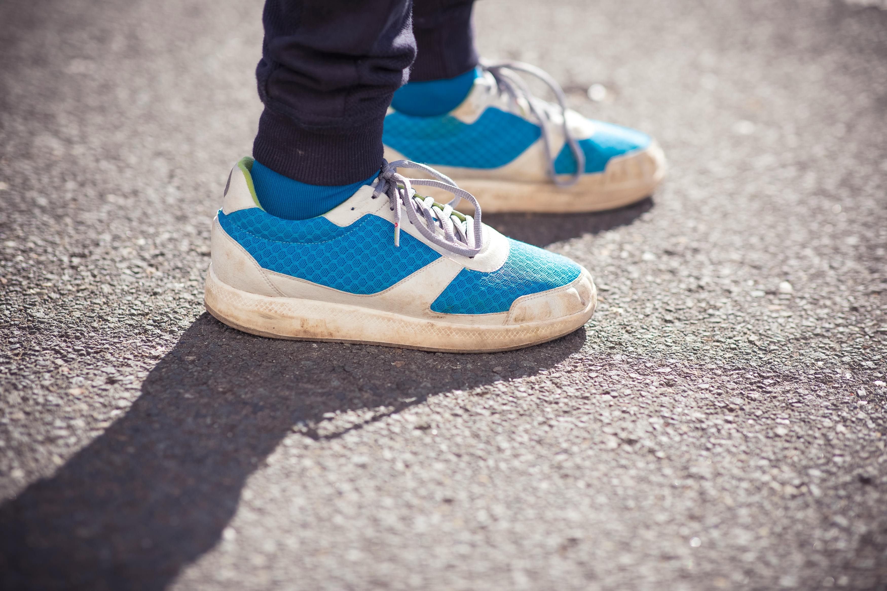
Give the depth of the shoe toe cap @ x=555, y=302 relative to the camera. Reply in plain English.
The camera is 25.1 inches from the shoe toe cap @ x=555, y=302.
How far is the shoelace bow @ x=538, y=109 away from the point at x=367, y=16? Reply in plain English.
Approximately 11.1 inches.
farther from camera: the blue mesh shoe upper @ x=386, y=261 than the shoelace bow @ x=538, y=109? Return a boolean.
false
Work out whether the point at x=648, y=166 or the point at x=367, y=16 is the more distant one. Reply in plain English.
The point at x=648, y=166.
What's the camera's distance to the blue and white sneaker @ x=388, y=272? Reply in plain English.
24.1 inches from the camera.
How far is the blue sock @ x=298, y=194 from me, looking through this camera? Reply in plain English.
Approximately 23.9 inches.
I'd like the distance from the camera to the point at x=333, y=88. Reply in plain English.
Looks like 22.0 inches.
